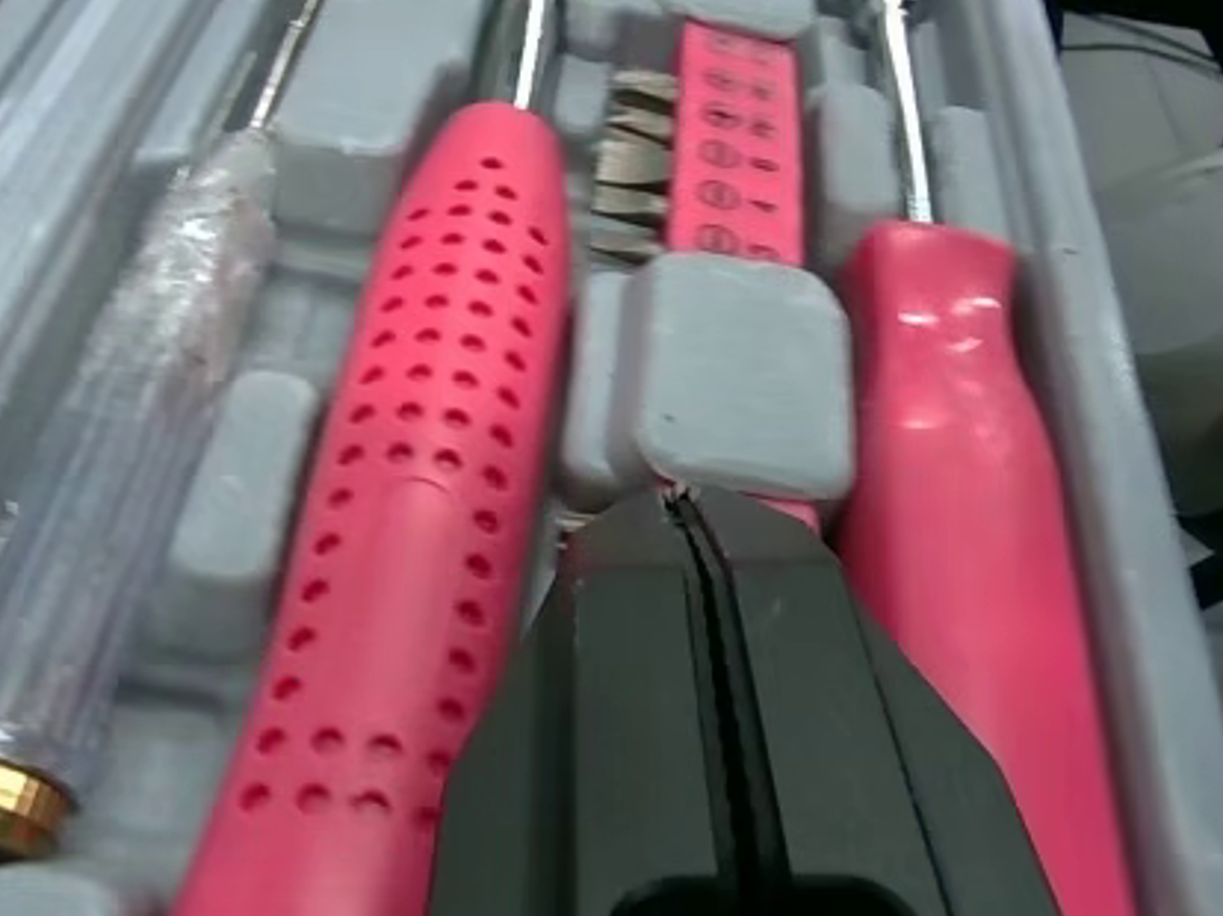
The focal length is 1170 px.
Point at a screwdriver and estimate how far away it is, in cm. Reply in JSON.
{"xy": [955, 524], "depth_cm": 11.2}
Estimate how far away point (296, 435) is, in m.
0.112
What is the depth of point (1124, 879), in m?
0.093
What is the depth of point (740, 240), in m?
0.132
